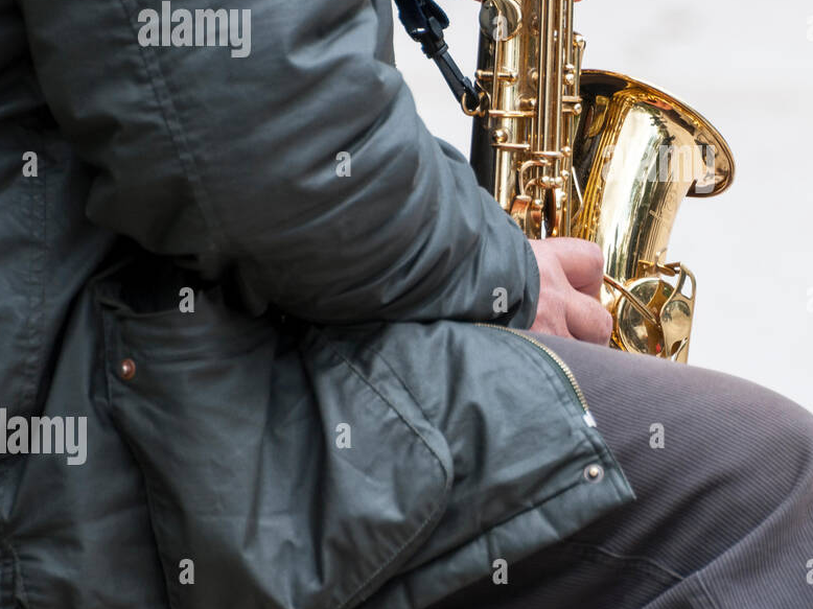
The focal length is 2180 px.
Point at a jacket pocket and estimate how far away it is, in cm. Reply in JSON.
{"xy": [270, 459], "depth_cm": 120.5}
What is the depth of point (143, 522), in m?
1.188
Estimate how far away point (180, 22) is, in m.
1.117
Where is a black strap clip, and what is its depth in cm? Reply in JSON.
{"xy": [427, 27], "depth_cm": 157.0}
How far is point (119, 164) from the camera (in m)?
1.135
